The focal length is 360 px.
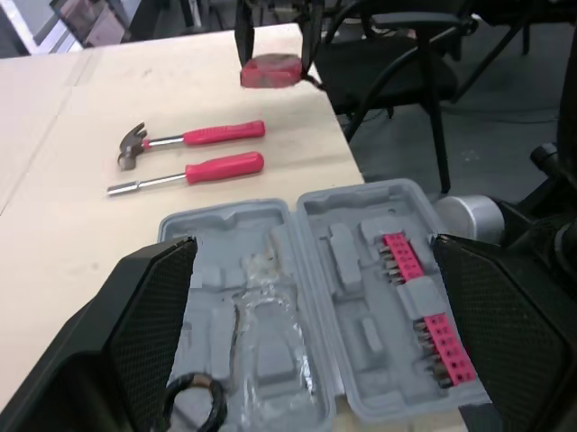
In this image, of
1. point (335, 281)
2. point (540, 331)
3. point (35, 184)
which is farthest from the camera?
point (35, 184)

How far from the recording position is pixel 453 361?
0.230 meters

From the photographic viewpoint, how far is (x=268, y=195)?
1.194 feet

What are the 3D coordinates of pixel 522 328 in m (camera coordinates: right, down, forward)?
(0.044, 0.021, 0.065)

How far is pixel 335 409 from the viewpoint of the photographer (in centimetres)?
22.0

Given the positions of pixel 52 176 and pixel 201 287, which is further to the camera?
pixel 52 176

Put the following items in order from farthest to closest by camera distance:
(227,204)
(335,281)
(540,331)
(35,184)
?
(35,184), (227,204), (335,281), (540,331)

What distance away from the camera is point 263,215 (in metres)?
0.332

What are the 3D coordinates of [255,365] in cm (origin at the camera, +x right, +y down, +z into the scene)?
(-2.2, 10.2, 24.0)

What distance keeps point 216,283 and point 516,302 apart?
243mm

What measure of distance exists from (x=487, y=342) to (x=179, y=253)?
0.074 metres

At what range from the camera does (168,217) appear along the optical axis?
1.089 feet

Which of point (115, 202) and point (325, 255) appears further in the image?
point (115, 202)

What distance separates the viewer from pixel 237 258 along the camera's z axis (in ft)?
0.990

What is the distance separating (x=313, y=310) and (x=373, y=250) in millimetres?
72

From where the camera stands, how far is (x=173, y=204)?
366 mm

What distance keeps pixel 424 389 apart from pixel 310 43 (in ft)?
1.103

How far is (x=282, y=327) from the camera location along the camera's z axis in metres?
0.257

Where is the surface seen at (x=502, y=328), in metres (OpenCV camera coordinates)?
(0.044, 0.023, 0.071)

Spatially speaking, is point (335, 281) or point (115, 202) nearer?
point (335, 281)

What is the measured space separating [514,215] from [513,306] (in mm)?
406

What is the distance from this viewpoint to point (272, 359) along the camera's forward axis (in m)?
0.242

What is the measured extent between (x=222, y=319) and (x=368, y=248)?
0.129 m
